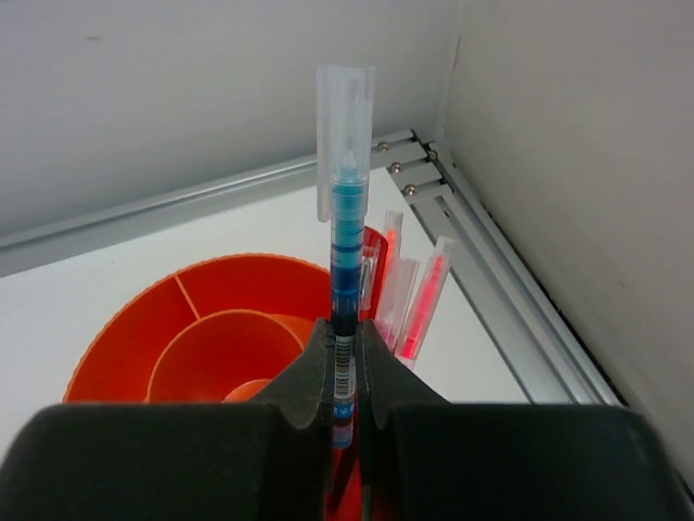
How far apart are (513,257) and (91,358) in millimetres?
326

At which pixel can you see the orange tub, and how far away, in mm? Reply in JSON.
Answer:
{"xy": [120, 342], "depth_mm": 200}

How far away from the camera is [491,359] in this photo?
294 millimetres

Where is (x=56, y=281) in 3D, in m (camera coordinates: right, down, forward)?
(-0.215, 0.013, 0.307)

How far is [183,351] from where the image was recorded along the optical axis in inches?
6.80

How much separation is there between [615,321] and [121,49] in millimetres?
398

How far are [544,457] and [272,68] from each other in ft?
1.176

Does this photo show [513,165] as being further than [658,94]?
Yes

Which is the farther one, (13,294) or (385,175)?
(385,175)

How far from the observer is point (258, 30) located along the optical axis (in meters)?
0.311

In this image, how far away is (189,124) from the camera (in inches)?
13.55

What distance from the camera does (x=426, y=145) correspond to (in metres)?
0.459

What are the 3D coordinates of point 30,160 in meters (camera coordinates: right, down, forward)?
(-0.240, -0.077, 0.315)

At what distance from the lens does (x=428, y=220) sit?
1.221ft

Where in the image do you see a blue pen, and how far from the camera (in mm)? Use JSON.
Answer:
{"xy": [345, 217], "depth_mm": 117}

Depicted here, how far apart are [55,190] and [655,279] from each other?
1.463ft

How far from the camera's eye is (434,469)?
0.031 metres

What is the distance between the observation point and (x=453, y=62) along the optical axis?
397 mm
